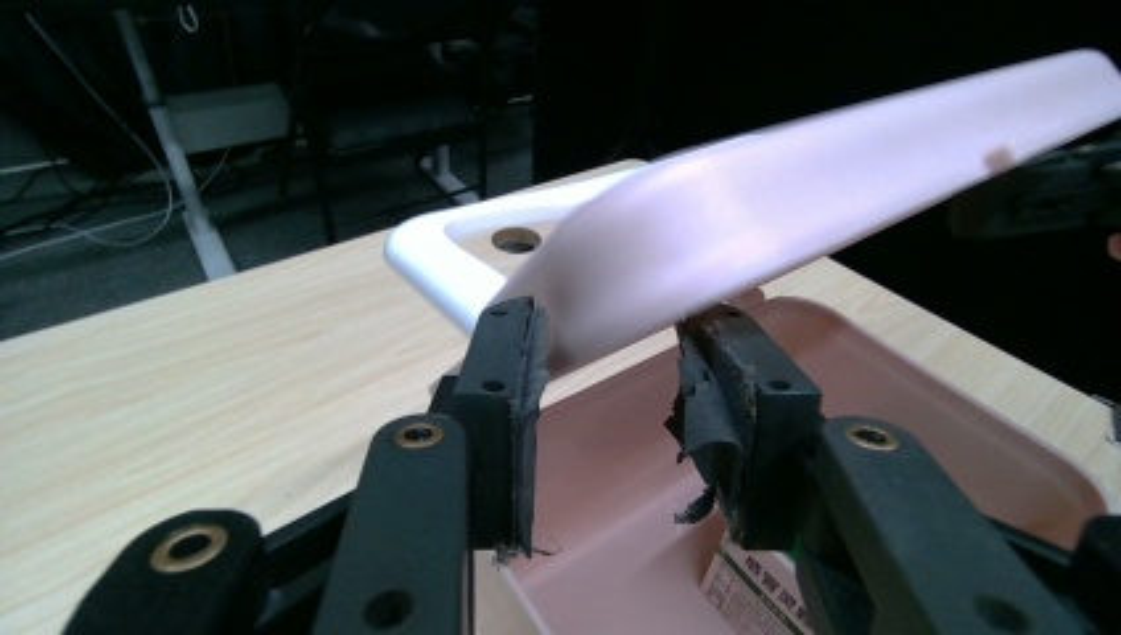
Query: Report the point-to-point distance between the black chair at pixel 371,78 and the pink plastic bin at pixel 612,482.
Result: About 1298 mm apart.
